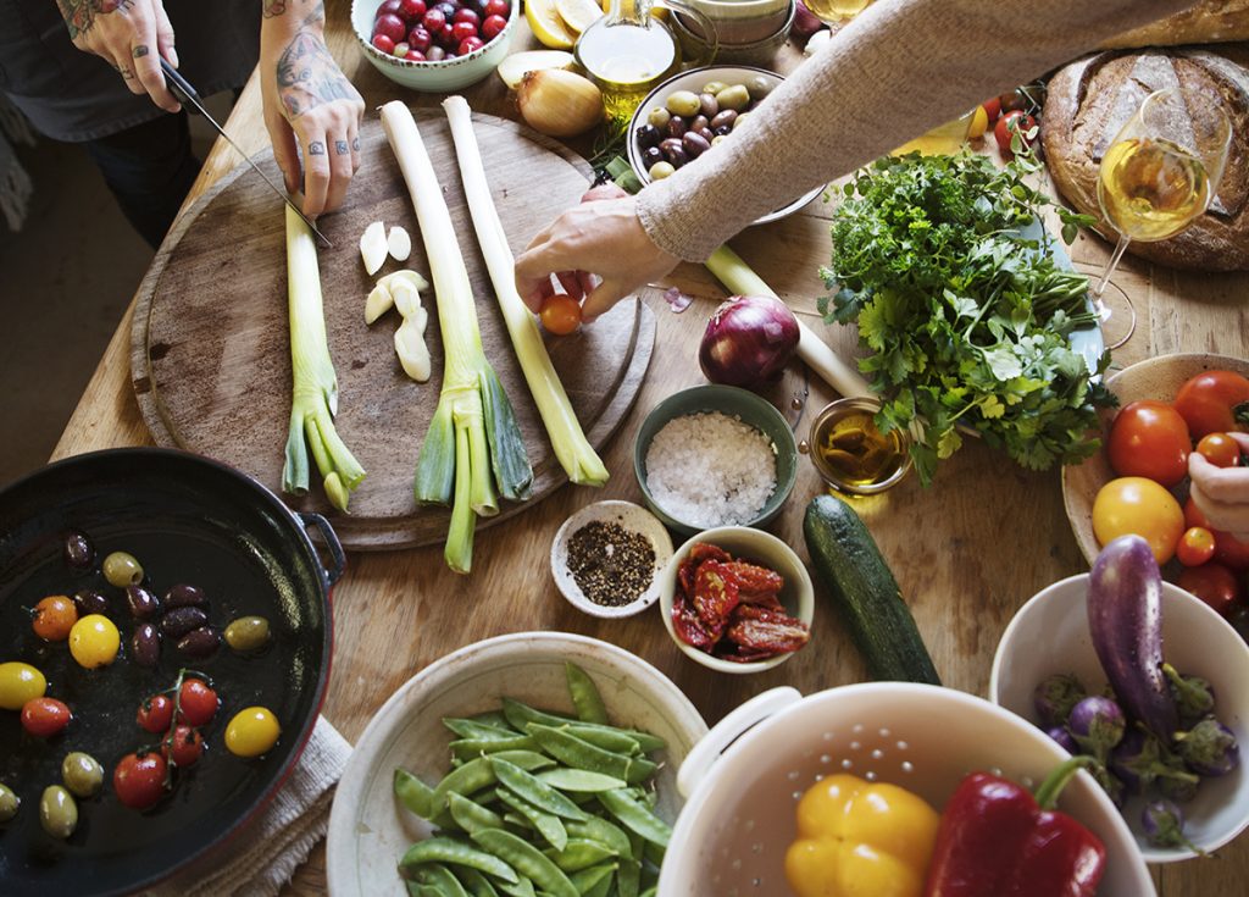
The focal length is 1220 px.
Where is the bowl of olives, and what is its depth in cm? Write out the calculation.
Position in the image: (699, 122)
Edge pixels: (629, 138), (782, 81)
Apparent span = sqrt((782 - 629)^2 + (138 - 81)^2) = 163 px
Real span ≈ 14.0 cm
Distance from the camera = focal length * real span / apparent span = 1220 * 14.0 / 163 = 104.8 cm
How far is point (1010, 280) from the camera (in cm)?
89.1
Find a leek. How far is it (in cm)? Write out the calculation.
Position in the image: (464, 374)
Edge pixels: (397, 100), (471, 565)
Apparent span = sqrt((471 - 397)^2 + (565 - 100)^2) = 471 px
Real span ≈ 35.9 cm
Distance from the camera = focal length * real span / apparent span = 1220 * 35.9 / 471 = 93.0 cm
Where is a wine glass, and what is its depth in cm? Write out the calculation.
Position in the image: (1160, 175)
Edge pixels: (1110, 348), (1195, 98)
Apparent span = sqrt((1195 - 1110)^2 + (348 - 98)^2) = 264 px
Real span ≈ 19.4 cm
Distance from the camera = focal length * real span / apparent span = 1220 * 19.4 / 264 = 89.7 cm
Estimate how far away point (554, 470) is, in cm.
92.4
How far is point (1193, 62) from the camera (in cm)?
103.9
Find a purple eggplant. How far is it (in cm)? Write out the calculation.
Position in the image: (1133, 631)
Edge pixels: (1115, 541), (1163, 741)
Apparent span = sqrt((1163 - 1115)^2 + (741 - 541)^2) = 206 px
Real span ≈ 12.0 cm
Distance from the camera = focal length * real span / apparent span = 1220 * 12.0 / 206 = 71.1 cm
